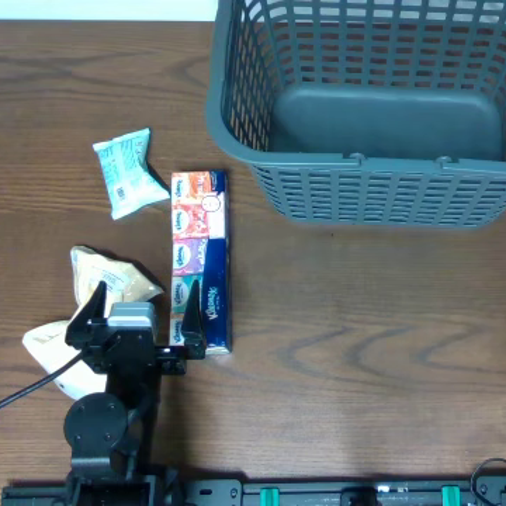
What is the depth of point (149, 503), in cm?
62.9
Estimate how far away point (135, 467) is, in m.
0.658
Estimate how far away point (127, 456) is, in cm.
62.0
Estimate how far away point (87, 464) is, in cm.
56.7
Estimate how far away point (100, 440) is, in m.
0.576
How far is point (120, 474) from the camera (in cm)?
60.1
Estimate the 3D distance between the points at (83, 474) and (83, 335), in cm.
15.7
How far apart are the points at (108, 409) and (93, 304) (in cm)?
15.9
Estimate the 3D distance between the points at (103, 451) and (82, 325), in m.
0.163
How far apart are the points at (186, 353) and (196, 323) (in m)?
0.049
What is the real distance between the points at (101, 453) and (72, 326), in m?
0.165
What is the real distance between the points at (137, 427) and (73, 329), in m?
0.137
